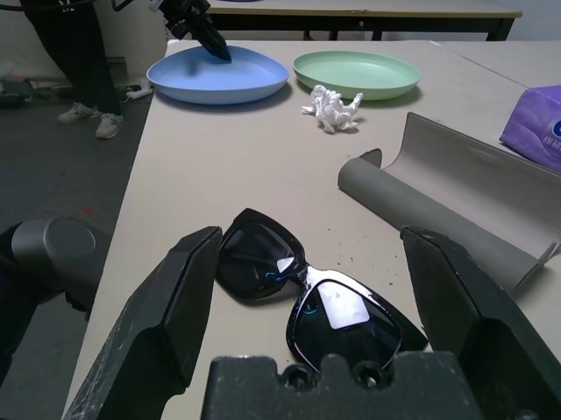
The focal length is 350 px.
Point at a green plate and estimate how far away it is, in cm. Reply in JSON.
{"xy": [349, 73], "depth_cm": 53.7}
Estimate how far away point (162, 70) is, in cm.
47.4
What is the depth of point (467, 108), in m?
0.47
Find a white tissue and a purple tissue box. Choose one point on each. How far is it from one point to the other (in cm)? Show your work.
White tissue: at (328, 108), depth ≈ 37.5 cm
Purple tissue box: at (532, 130), depth ≈ 34.4 cm
Gap in the image plane ≈ 20.3 cm
Depth gap = 37.5 - 34.4 = 3.1 cm
Straight-line distance = √(gap in the image plane² + depth gap²) = √(20.3² + 3.1²) = 20.5 cm
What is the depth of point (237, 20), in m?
1.08
